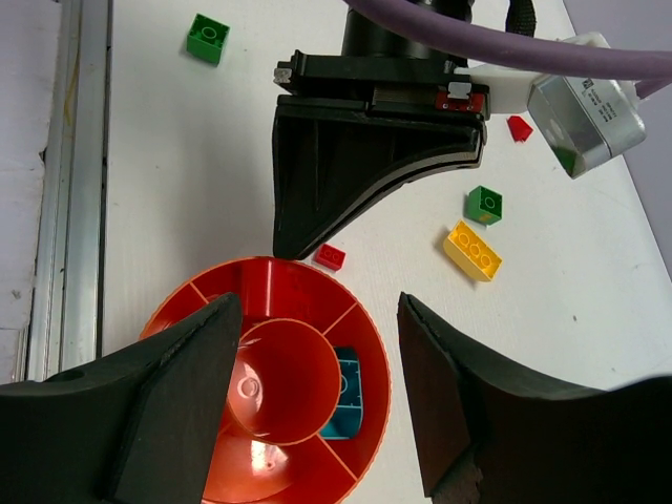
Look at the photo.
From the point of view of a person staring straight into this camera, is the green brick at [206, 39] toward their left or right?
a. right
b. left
a
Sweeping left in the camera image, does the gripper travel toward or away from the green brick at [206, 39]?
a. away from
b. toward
b
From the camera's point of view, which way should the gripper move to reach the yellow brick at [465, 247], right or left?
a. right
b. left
a
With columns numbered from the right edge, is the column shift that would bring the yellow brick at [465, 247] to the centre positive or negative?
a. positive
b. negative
a
